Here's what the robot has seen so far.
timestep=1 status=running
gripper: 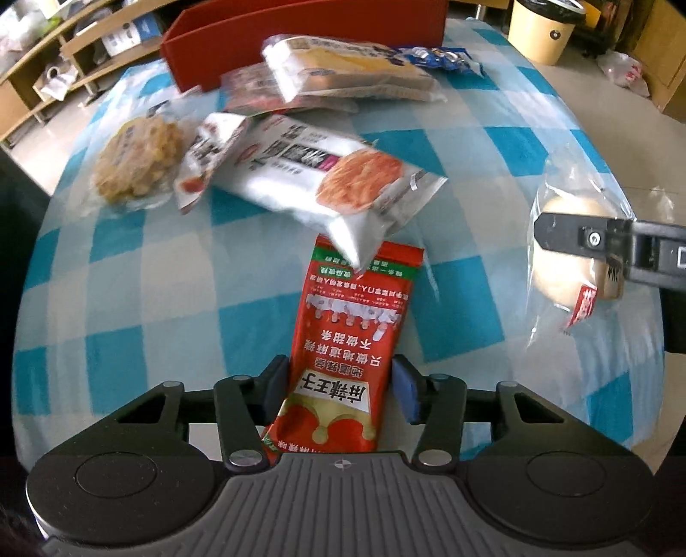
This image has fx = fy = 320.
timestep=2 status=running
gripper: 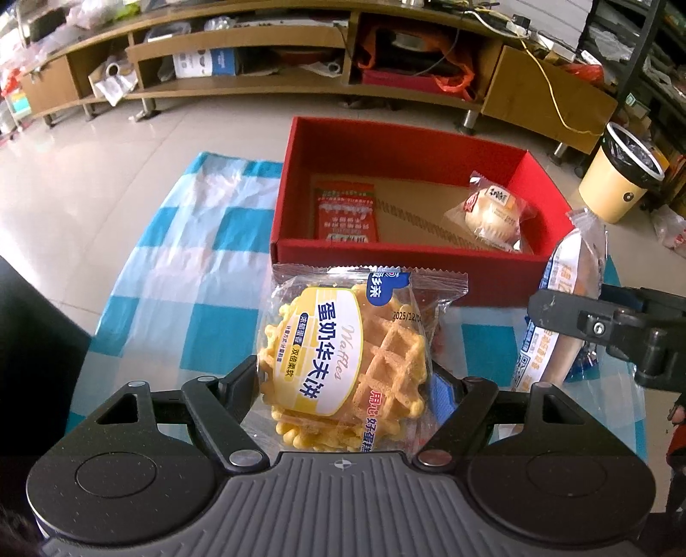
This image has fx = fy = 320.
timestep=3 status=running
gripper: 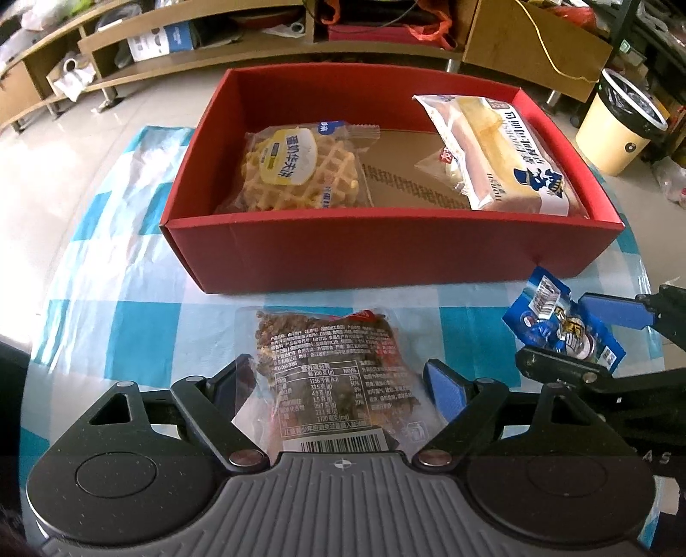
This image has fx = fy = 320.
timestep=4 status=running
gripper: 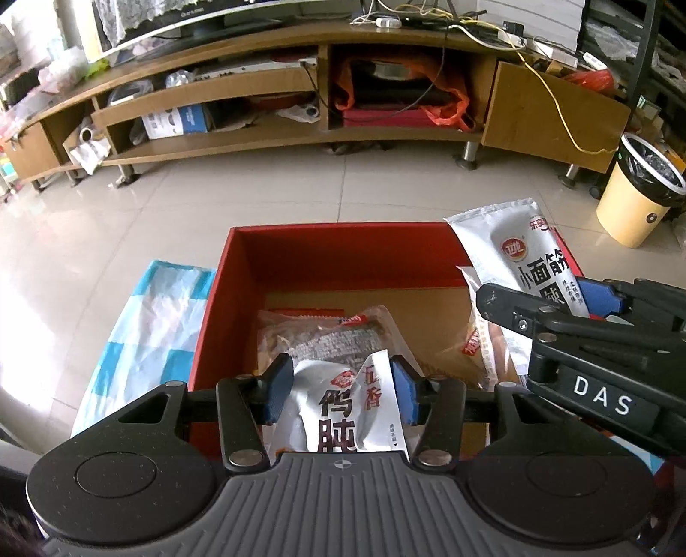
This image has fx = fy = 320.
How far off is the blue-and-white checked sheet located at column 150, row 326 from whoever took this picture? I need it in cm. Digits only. 26.2
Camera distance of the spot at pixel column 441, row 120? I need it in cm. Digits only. 67.4
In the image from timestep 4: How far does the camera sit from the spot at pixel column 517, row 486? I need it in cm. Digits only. 4.7
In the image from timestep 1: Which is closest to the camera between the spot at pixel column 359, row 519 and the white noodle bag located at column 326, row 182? spot at pixel column 359, row 519
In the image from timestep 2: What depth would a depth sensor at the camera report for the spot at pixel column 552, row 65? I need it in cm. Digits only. 56.0
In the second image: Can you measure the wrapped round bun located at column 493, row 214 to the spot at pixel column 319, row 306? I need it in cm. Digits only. 21.7
